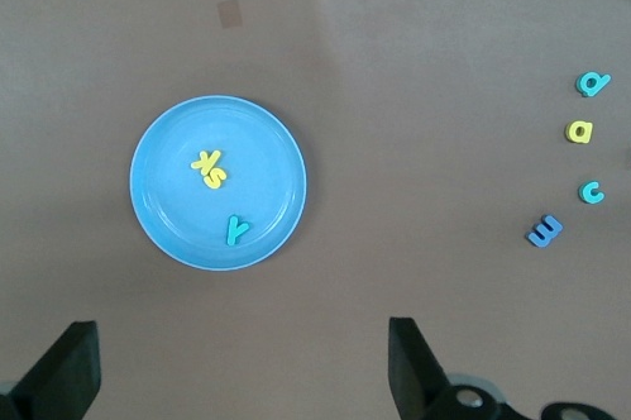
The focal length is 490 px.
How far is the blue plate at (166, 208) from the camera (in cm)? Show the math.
Physical size ≈ 19.8 cm
Edge pixels: (129, 182), (306, 182)
Size in the image = 306 − 129 = 177 px
Distance from the camera = focal length × physical size / size in the image = 490 × 19.8 / 177 = 54.8 cm
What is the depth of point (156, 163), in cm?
55.8
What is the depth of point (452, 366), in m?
0.586
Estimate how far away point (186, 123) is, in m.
0.555
